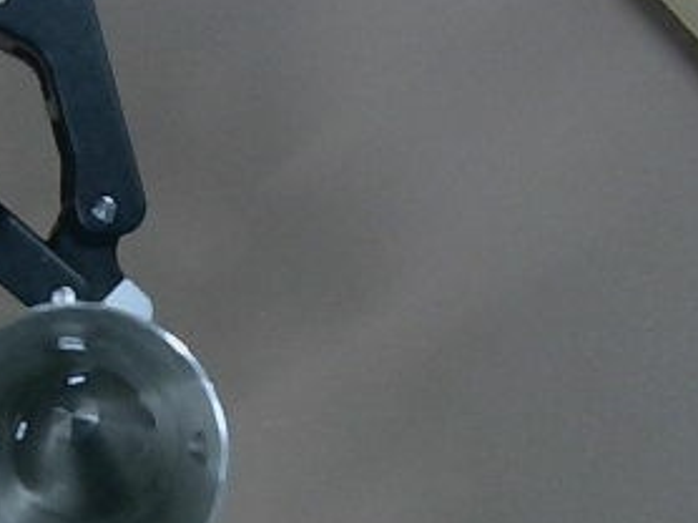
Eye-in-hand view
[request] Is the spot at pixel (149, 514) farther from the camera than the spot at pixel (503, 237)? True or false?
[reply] false
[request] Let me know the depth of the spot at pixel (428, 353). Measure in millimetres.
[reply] 367 millimeters
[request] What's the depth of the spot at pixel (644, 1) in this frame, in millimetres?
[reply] 410 millimeters
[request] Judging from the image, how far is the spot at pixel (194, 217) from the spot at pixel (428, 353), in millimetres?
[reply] 90 millimeters
